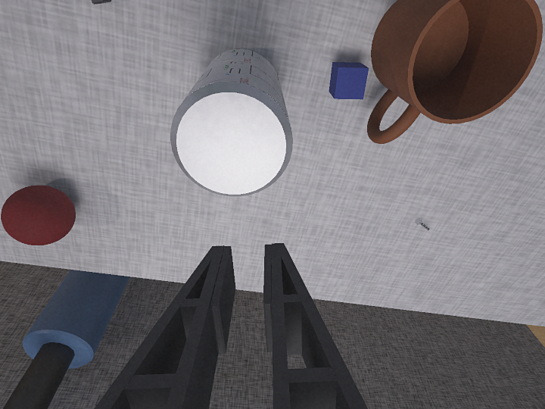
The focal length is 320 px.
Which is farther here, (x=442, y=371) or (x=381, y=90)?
(x=442, y=371)

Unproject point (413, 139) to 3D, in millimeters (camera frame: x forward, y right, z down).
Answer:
(301, 134, -62)

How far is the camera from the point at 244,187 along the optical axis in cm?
18.2

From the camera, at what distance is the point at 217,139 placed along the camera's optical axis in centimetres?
16.6

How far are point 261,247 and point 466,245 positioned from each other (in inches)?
9.67

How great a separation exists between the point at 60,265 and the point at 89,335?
12.6cm

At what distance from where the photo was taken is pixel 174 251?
36.6 centimetres

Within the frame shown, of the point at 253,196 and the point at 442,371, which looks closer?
the point at 253,196

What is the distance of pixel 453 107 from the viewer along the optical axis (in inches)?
9.03

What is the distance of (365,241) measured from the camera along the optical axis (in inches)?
14.52

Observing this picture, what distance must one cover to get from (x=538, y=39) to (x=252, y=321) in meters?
0.57

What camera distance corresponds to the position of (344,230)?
35.9 cm

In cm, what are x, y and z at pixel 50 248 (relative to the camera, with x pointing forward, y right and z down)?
(35.7, -25.1, 4.9)

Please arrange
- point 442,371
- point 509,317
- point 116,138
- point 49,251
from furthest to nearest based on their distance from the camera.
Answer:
1. point 442,371
2. point 509,317
3. point 49,251
4. point 116,138

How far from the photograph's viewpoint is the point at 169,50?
25.1 centimetres

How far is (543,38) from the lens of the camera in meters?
0.26

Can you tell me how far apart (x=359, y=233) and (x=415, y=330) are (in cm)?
45.5
